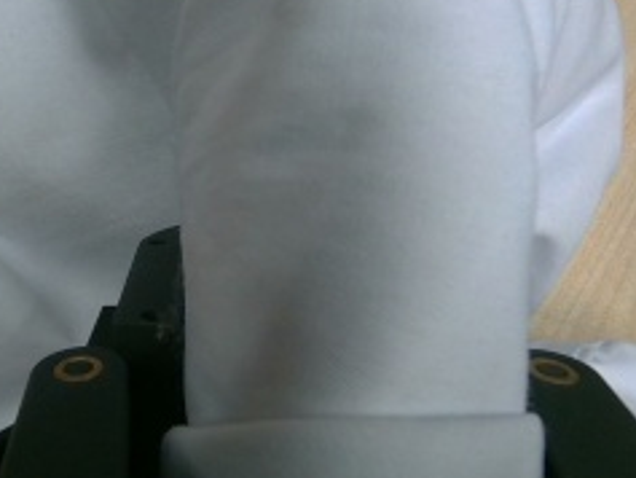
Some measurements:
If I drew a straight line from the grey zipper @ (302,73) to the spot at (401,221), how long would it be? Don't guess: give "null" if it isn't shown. null
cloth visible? Yes.
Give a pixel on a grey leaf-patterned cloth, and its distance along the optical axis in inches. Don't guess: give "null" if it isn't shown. null
